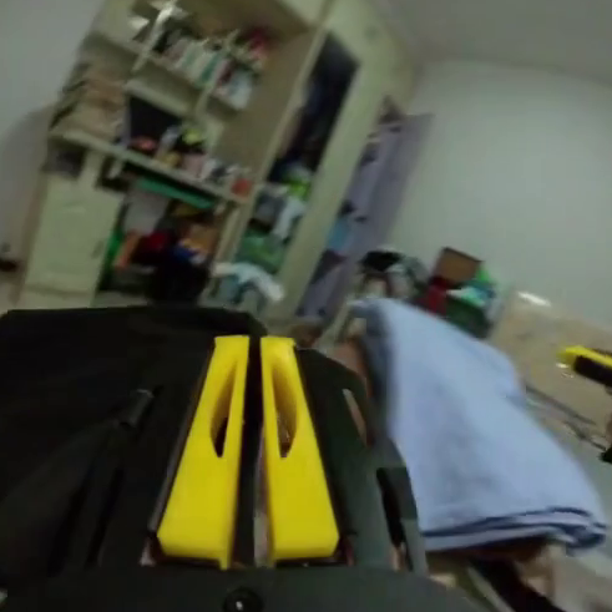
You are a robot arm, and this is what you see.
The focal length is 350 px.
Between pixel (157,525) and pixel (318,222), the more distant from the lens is pixel (318,222).
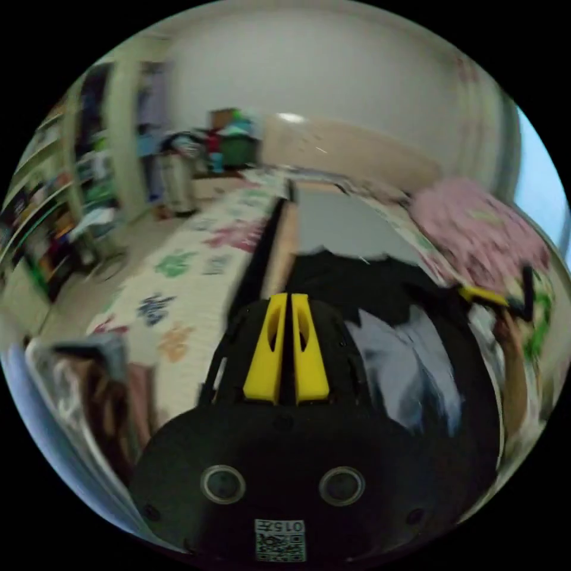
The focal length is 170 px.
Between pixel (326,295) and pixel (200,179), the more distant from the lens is pixel (200,179).
